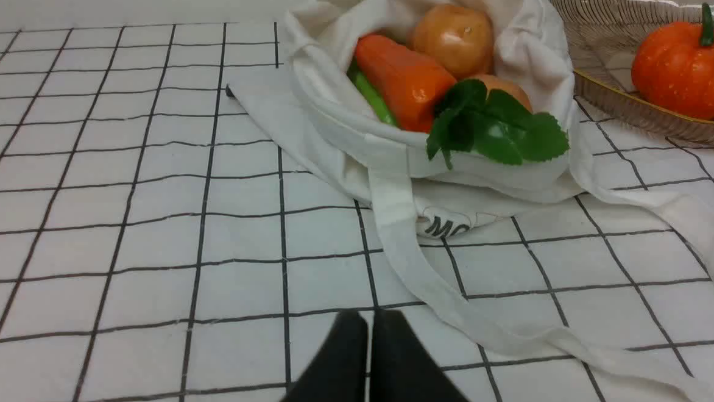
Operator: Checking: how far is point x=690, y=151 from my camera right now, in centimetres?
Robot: approx. 39.4 centimetres
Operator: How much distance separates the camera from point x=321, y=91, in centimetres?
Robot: approx. 31.5 centimetres
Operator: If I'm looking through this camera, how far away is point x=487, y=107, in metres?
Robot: approx. 0.258 metres
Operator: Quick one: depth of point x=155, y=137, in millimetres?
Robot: approx. 385 millimetres
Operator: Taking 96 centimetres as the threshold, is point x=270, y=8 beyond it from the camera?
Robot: no
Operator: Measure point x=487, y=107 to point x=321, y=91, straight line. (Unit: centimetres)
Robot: approx. 10.1 centimetres
